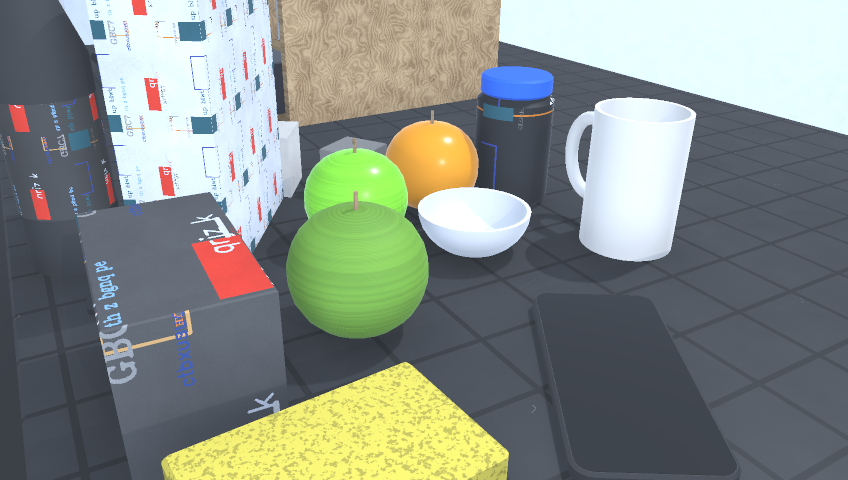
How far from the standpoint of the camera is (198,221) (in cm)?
34.6

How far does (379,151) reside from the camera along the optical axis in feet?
1.91

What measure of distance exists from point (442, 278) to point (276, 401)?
0.584ft

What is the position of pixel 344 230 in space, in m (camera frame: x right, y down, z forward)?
(-0.042, -0.005, 0.361)

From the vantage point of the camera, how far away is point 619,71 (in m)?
3.44

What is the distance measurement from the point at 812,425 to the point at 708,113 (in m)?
0.59

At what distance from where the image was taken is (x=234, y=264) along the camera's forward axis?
30.5 centimetres

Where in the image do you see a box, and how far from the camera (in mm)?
[181, 325], 271 mm

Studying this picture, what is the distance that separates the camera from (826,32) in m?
3.11

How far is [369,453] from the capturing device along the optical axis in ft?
0.87

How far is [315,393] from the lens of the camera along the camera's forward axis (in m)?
0.35

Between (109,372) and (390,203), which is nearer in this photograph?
(109,372)

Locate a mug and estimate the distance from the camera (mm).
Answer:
(631, 175), 462 mm

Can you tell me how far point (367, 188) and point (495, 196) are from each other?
0.361 feet

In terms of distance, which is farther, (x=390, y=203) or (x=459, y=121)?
(x=459, y=121)

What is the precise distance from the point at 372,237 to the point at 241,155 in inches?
5.67

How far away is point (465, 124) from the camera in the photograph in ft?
2.58

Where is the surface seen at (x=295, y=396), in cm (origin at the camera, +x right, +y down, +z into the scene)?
(-6.5, 7.9, 34.8)

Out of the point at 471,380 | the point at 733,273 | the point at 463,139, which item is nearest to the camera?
the point at 471,380
